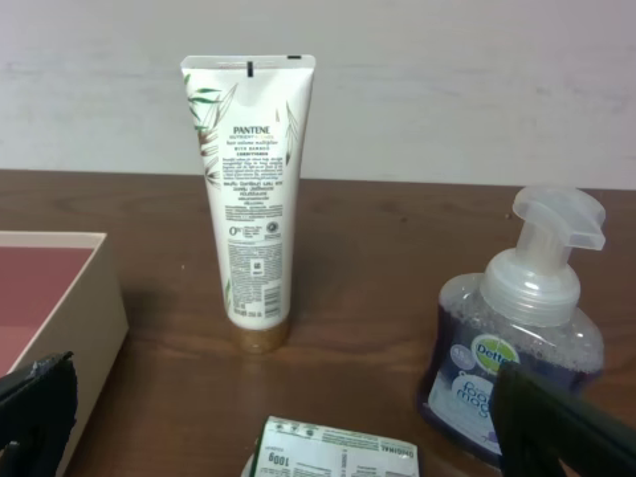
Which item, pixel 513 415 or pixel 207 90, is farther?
pixel 207 90

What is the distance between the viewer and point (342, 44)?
0.515 meters

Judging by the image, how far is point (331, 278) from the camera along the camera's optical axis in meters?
0.412

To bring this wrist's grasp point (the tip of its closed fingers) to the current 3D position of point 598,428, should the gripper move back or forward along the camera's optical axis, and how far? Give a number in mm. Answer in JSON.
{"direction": "back", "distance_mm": 25}

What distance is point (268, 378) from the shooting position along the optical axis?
1.002ft

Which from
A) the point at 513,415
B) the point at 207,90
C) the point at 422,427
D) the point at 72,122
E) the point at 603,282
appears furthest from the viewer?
the point at 72,122

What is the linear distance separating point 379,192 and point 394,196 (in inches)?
0.83

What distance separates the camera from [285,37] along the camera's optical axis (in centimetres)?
51.2

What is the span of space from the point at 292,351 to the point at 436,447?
117mm

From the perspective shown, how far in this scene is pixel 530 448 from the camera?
8.6 cm

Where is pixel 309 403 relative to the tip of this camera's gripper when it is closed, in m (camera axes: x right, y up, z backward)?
(0.003, -0.077, -0.196)

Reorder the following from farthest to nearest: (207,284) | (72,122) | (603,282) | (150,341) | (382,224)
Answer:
(72,122)
(382,224)
(603,282)
(207,284)
(150,341)

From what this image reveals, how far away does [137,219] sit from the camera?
0.492 meters

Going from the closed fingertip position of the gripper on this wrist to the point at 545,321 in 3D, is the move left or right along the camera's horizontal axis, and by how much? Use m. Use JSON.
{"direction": "right", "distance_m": 0.117}

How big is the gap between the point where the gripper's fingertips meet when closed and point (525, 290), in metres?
0.163

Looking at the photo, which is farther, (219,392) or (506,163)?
(506,163)

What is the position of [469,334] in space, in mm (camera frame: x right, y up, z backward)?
(79, -50, -232)

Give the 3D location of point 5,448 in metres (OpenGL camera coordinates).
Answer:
(-0.055, -0.037, -0.071)

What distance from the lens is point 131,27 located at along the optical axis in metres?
0.504

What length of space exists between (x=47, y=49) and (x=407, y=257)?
0.516 metres

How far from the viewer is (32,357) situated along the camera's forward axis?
19.9 cm

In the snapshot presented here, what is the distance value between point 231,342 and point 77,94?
43.3 centimetres

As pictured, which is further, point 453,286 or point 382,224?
point 382,224

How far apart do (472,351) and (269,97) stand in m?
0.177

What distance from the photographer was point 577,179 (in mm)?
608

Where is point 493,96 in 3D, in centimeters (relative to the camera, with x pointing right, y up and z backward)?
(21.5, 17.5, -54.8)

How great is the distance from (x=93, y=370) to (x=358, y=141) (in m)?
0.428
